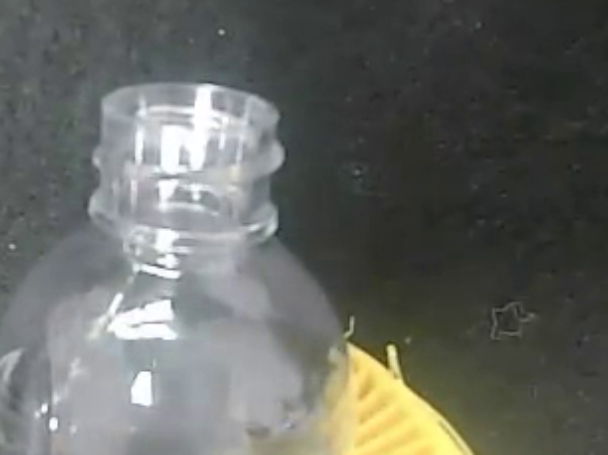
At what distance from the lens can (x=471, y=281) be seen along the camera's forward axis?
144 mm

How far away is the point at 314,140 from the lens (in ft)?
0.435

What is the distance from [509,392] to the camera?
152 mm

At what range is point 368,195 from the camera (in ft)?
0.449

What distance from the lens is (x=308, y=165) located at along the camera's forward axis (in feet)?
0.440

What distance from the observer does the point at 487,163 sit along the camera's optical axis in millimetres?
137

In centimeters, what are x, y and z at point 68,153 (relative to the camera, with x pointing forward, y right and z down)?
(12.9, -3.4, -1.1)

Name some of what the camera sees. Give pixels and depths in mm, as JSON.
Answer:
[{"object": "open-necked bottle", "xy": [169, 440], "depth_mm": 99}]

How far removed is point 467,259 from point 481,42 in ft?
0.106

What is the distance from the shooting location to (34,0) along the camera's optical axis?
121mm

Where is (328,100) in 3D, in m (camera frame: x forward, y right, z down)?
(0.131, 0.003, -0.018)

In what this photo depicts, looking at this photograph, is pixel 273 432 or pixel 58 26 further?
pixel 58 26

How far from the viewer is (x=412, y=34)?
12.8 cm

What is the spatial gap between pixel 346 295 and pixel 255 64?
3.9 cm

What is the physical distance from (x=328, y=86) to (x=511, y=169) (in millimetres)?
29

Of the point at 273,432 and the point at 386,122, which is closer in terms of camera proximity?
the point at 273,432

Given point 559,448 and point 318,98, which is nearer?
point 318,98
